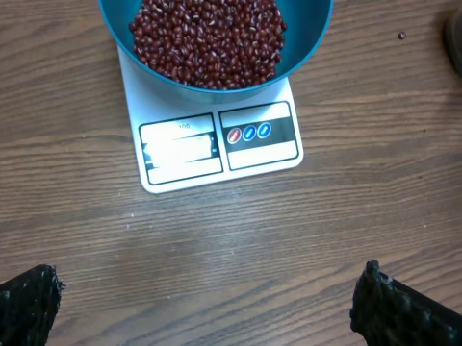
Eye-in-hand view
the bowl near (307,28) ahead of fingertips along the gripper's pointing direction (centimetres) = 19.8
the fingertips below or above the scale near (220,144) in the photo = below
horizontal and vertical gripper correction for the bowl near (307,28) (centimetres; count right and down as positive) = [+7.5, -6.8]
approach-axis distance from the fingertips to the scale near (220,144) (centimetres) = 19.9
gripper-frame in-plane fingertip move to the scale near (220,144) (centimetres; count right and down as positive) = [+0.9, +3.0]
